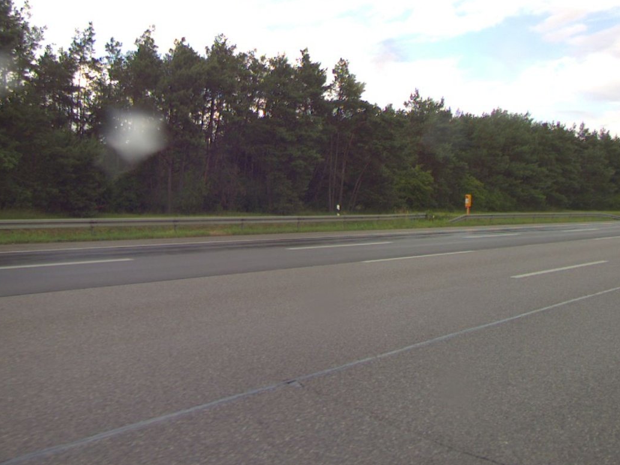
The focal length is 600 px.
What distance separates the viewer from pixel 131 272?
37.4 feet

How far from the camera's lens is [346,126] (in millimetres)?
56675

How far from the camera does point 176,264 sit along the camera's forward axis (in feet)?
42.4

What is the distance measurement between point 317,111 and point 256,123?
27.8 feet

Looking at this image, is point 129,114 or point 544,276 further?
point 129,114

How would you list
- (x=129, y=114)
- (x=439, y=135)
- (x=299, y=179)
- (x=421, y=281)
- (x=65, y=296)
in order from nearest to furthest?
(x=65, y=296) → (x=421, y=281) → (x=129, y=114) → (x=299, y=179) → (x=439, y=135)

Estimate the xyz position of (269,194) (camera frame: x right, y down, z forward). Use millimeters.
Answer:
(-3286, -2949, 48132)

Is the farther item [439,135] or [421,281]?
[439,135]

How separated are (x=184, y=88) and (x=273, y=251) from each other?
77.4 ft

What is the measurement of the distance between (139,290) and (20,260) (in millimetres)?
5480

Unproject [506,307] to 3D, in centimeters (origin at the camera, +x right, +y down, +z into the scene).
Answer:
(270, 100, 912)

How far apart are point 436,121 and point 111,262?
62663mm

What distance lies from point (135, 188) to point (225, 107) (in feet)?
27.4

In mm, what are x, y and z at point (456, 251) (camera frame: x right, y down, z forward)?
(4202, 517, 18719)

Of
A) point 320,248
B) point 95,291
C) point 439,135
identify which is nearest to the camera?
point 95,291

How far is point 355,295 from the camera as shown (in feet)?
32.1

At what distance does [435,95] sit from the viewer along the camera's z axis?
244 feet

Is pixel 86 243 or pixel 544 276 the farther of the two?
pixel 86 243

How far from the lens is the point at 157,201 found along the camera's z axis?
38.7m

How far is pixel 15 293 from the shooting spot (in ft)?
28.4

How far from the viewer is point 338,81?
60.0 meters

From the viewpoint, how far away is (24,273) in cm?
1068

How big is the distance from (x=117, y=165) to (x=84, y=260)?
29.2 metres
